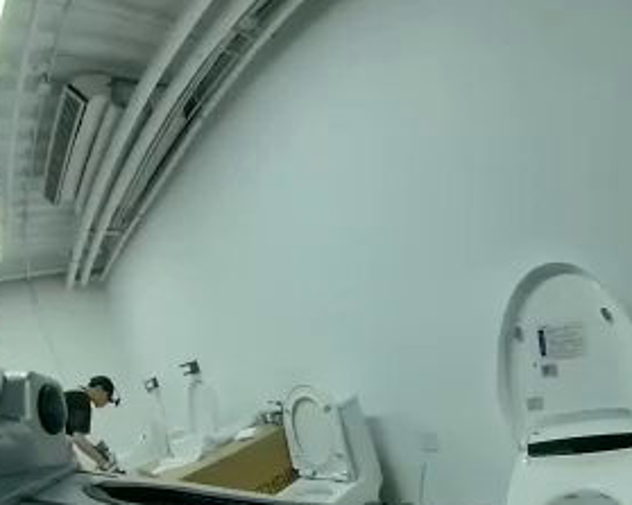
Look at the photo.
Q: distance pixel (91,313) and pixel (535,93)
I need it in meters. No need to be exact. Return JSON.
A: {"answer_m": 4.7}
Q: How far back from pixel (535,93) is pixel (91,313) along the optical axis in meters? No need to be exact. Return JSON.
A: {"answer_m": 3.1}
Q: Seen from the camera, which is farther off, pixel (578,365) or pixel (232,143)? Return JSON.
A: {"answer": "pixel (232,143)"}
